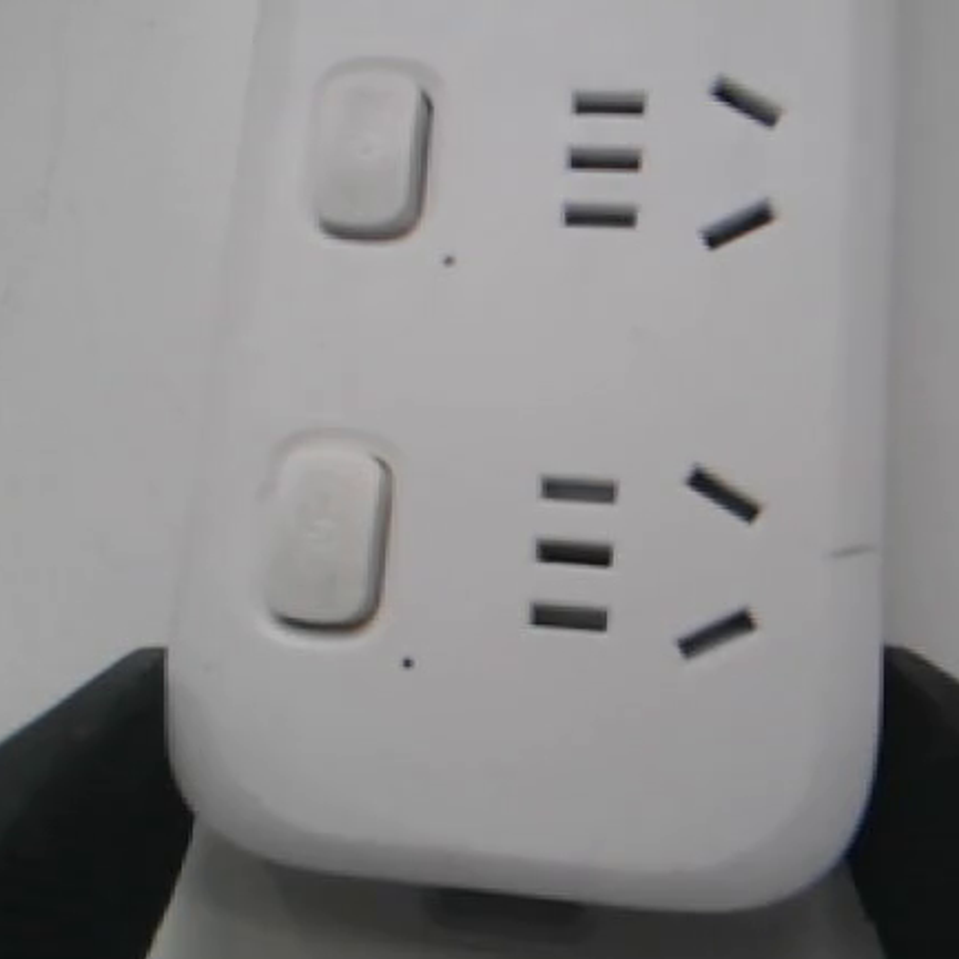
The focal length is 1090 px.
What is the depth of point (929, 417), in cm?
13.6
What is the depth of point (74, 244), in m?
0.153
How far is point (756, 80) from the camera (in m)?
0.116
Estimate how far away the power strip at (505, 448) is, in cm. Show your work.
Real span ≈ 6.7 cm
Endpoints: (216, 442), (880, 457)
Apparent span = √((880 - 216)² + (457 - 442)²) = 664 px
Depth = focal length × real span / apparent span = 1090 × 6.7 / 664 = 11.0 cm
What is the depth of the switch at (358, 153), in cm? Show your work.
Real span ≈ 1.3 cm
Endpoints: (313, 153), (426, 153)
Apparent span = 426 - 313 = 113 px
Depth = focal length × real span / apparent span = 1090 × 1.3 / 113 = 12.5 cm
